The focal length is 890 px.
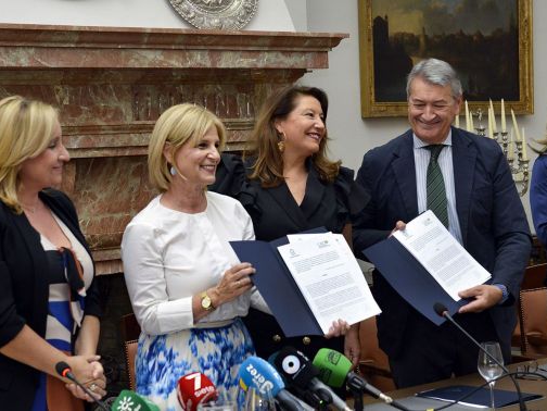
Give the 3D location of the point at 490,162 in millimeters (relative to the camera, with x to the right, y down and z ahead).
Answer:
(764, -151, 3146)

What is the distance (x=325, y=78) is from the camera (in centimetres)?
582

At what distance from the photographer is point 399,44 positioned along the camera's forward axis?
604 centimetres

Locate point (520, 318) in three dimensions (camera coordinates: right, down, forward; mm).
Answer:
(1168, 531, 4220)

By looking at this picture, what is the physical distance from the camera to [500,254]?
304 centimetres

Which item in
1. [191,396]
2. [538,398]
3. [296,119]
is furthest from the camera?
[296,119]

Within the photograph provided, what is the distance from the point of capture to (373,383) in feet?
14.2

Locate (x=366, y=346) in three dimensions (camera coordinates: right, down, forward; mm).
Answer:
(450, 681, 4318)

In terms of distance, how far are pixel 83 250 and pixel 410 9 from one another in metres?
4.11

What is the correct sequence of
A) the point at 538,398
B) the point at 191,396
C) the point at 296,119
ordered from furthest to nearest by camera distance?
the point at 296,119 > the point at 538,398 > the point at 191,396

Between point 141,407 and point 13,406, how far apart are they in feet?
1.83

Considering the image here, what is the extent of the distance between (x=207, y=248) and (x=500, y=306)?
1.04 meters

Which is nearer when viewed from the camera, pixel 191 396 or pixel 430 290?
pixel 191 396

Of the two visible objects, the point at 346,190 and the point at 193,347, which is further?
the point at 346,190

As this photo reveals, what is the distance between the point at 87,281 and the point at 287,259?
58cm

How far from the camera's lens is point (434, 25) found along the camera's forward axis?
620cm

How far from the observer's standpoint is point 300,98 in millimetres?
3080

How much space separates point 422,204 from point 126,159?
212 cm

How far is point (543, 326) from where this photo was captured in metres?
4.22

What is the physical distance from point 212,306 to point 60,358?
45 cm

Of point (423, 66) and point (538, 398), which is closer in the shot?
point (538, 398)

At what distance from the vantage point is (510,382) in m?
2.64

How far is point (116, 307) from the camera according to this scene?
16.7 ft
